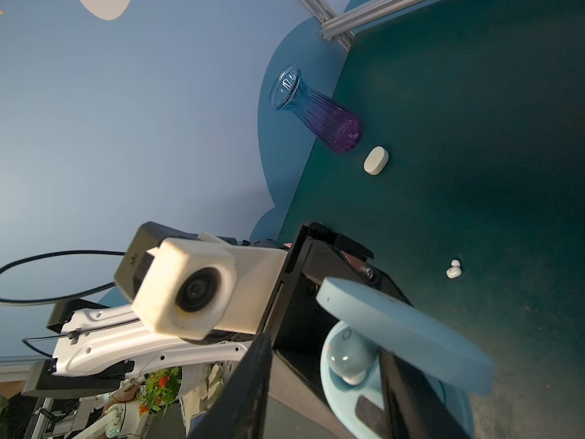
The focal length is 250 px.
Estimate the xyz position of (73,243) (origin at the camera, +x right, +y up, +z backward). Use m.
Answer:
(-0.468, -0.046, -0.594)

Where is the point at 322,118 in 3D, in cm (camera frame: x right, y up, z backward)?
(7.1, 21.8, -56.5)

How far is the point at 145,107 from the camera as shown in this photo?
0.58 metres

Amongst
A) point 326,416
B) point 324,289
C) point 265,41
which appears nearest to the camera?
point 324,289

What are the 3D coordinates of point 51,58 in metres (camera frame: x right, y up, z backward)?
(-0.445, 0.280, -0.496)

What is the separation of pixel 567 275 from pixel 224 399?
409 millimetres

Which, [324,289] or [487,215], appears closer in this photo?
[324,289]

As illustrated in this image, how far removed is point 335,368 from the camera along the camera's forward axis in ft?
0.35

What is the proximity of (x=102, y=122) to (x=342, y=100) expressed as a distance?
1.898 feet

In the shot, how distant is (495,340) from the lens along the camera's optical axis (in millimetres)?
320

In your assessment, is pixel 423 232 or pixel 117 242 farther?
pixel 117 242

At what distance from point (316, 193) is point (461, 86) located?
0.40 m

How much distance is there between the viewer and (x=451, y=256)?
0.39 meters

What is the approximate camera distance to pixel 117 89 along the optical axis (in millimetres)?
550

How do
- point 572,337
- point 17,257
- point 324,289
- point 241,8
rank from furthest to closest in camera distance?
point 241,8
point 17,257
point 572,337
point 324,289

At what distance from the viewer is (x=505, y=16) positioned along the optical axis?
0.40m

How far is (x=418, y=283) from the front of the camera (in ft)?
1.36

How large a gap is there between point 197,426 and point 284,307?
0.291 feet

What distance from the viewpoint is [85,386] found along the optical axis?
0.35 meters

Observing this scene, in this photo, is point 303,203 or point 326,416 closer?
point 326,416

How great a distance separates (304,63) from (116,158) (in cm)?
53.6

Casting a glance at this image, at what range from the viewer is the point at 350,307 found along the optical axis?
8.0cm

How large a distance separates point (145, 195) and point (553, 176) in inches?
30.22
